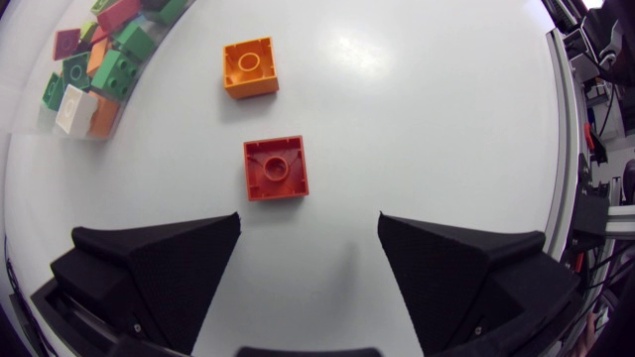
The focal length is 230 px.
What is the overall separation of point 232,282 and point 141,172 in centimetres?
10.3

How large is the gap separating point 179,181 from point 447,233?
15.2cm

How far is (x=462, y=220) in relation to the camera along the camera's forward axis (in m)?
0.14

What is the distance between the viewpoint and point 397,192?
13.9cm

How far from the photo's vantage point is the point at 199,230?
7.0 cm

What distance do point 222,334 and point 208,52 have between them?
0.706 feet

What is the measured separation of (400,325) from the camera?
0.13 meters

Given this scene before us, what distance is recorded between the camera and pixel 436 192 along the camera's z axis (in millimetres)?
140

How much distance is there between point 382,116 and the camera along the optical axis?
0.14m

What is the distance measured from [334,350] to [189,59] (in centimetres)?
25.0

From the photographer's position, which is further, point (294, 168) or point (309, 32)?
point (309, 32)

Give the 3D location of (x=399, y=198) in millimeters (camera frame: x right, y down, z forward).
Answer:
(60, 24, 139)

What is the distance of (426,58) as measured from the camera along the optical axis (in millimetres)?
151

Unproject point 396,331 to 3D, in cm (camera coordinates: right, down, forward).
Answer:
(6.8, 13.2, 12.8)

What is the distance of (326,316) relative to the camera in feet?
0.42

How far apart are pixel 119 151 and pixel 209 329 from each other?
0.514 feet

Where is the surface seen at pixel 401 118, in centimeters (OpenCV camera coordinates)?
(6.4, -3.0, 14.4)

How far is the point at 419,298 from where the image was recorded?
64 mm

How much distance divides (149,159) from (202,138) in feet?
0.16

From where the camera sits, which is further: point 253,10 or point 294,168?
point 253,10
